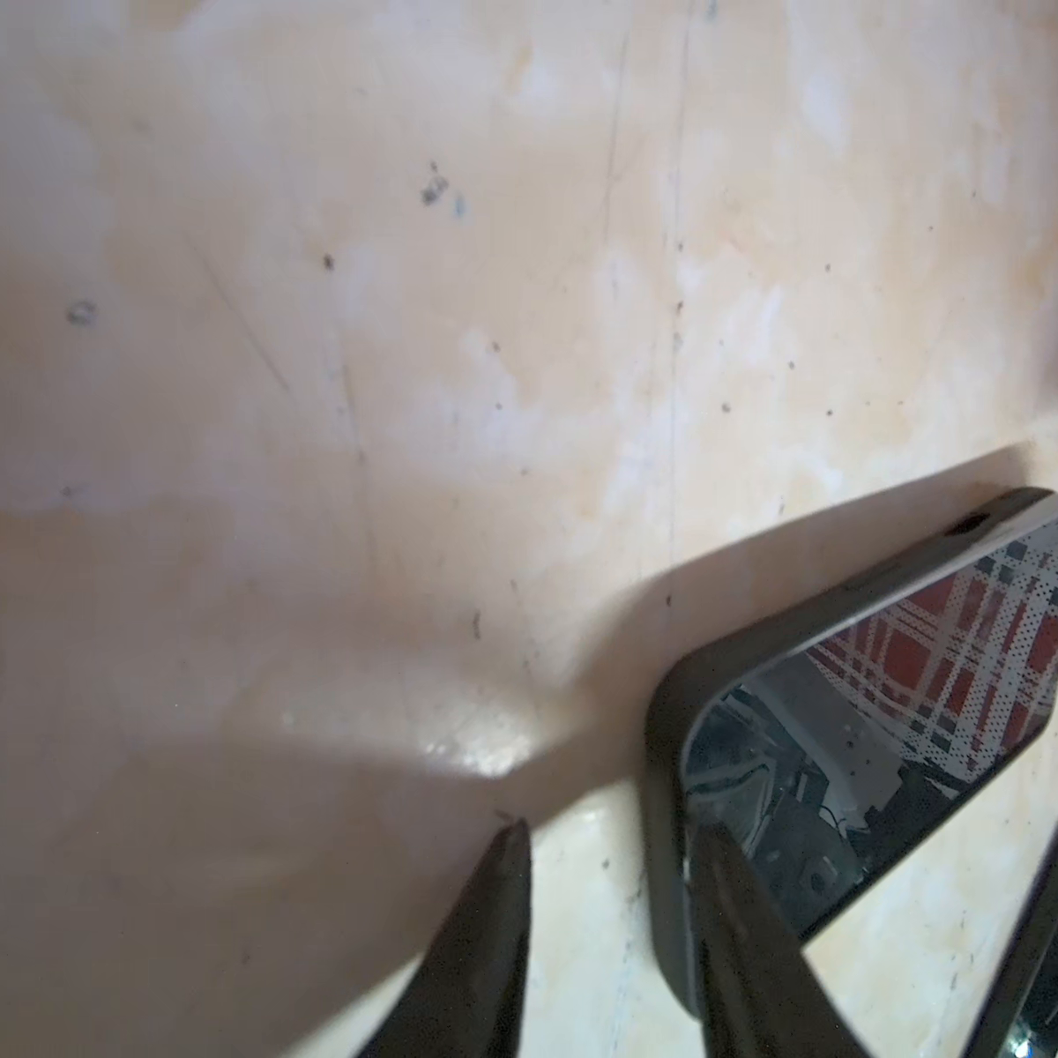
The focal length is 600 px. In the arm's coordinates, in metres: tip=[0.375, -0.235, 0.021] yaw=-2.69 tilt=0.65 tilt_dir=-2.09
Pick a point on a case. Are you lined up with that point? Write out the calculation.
Case: pixel (662, 778)
Where the gripper would land if it went straight down: (569, 827)
Error right in the image ≈ 0.014 m
Error up in the image ≈ 0.008 m
Image right, in the arm's axes = (cos(yaw), sin(yaw)) = (cos(-2.69), sin(-2.69)) = (-0.900, -0.436)
Image up, in the arm's axes = (-sin(yaw), cos(yaw)) = (0.436, -0.900)
Move = error right × image right + error up × image up = 0.014 × (-0.900, -0.436) + 0.008 × (0.436, -0.900) = (-0.009, -0.013) m
Goal = tip + move = (0.375, -0.235) + (-0.009, -0.013) = (0.366, -0.248) m
Length of the move = √((-0.009)² + (-0.013)²) = 0.016 m
Lined up (within 0.02 m)? 0.016 < 0.02, so yes
